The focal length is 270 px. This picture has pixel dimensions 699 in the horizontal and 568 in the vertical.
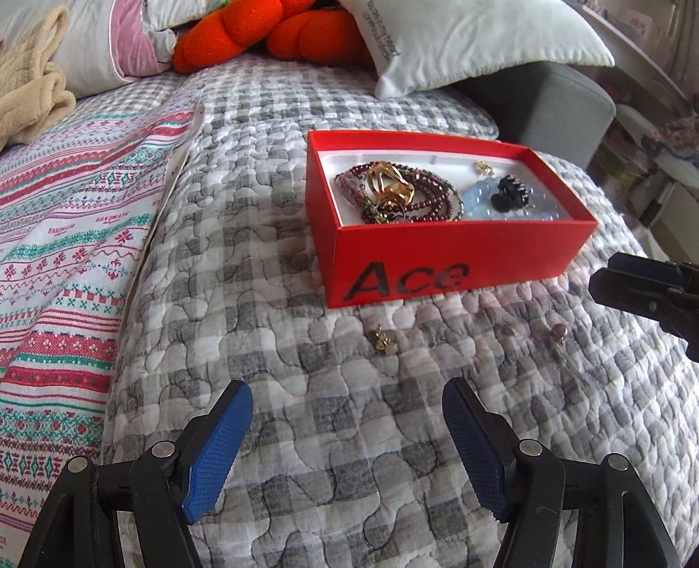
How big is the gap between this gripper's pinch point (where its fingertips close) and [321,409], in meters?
0.022

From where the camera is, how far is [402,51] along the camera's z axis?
13.87 inches

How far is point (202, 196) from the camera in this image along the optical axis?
0.737ft

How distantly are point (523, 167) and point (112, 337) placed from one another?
35.3 centimetres

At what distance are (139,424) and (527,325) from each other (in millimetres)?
229

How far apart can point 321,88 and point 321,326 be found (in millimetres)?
411

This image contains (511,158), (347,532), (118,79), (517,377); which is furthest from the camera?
(118,79)

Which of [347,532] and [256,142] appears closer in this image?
[347,532]

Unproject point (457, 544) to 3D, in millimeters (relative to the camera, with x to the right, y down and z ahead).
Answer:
(46, 108, 103)

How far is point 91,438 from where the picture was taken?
0.149 metres

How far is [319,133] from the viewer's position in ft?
0.593

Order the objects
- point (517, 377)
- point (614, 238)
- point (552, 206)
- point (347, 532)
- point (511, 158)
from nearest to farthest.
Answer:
point (347, 532)
point (517, 377)
point (552, 206)
point (511, 158)
point (614, 238)

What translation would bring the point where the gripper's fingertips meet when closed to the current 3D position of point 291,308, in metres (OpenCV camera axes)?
(-0.031, -0.027, 0.039)

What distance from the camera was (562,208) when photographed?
19.4cm

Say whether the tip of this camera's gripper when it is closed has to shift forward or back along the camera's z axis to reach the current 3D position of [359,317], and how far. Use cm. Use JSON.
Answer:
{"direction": "forward", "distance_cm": 4.2}

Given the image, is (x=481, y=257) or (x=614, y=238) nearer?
(x=481, y=257)

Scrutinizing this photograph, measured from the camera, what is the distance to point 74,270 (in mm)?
207

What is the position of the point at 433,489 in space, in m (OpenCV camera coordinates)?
(0.036, 0.085, 0.119)

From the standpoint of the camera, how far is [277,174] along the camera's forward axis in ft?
0.788

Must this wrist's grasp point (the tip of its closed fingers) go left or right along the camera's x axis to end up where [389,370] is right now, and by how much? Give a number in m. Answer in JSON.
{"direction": "right", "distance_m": 0.019}

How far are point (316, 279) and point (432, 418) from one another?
9.8 cm

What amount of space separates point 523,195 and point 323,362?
16.1 cm

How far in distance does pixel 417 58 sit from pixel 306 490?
1.594 feet

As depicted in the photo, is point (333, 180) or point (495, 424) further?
point (333, 180)

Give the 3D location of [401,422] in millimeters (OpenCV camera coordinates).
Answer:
(23, 59, 138)

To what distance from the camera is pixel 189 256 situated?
0.186 meters

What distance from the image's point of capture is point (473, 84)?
0.462 m
